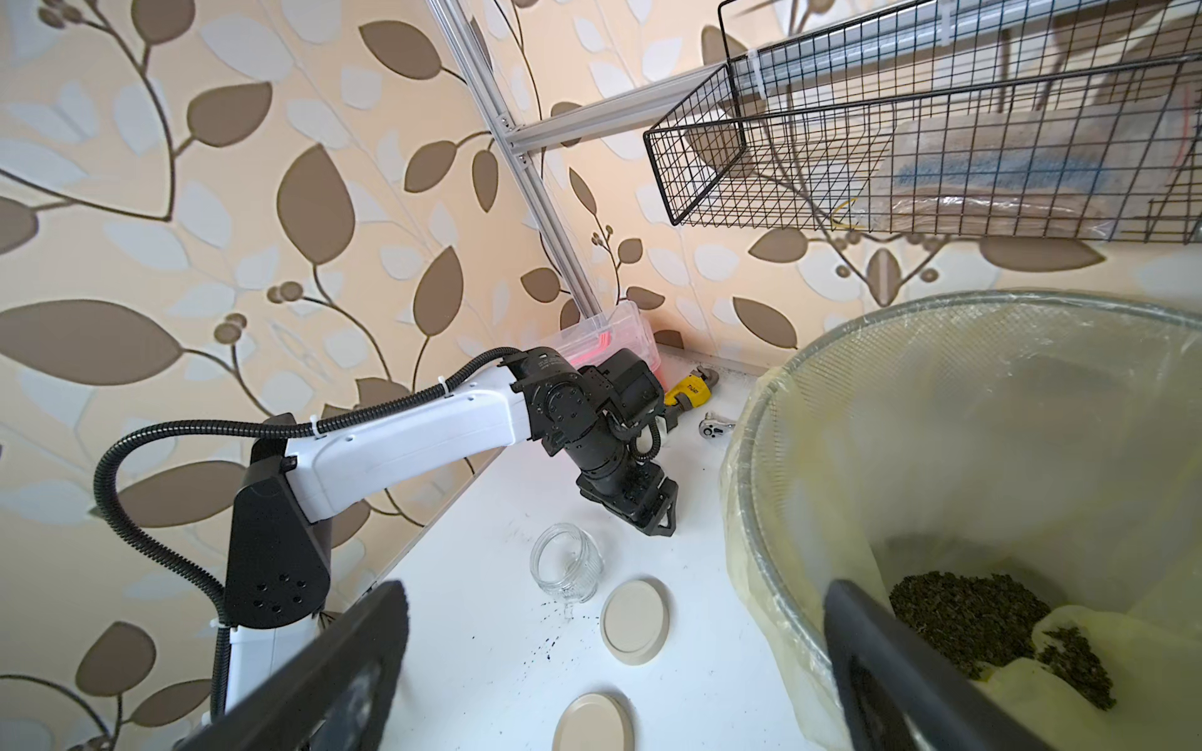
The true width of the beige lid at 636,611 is 83 millimetres.
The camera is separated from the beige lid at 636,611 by 503 millimetres.
